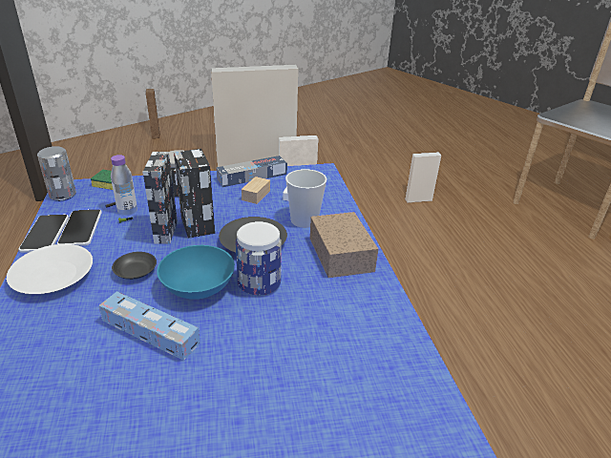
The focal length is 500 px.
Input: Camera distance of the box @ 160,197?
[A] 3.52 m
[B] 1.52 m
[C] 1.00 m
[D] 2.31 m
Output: [C]
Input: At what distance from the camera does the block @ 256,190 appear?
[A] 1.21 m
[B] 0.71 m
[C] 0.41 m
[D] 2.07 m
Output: [A]
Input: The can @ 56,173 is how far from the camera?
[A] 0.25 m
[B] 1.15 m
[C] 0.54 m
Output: [B]
